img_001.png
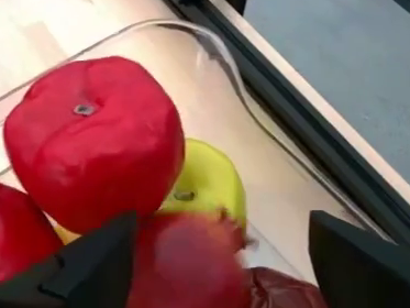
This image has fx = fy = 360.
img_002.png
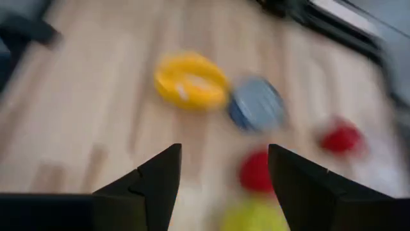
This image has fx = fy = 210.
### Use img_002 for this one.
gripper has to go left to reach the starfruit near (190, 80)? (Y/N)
Y

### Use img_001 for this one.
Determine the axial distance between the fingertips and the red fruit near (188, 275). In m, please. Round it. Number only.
0.01

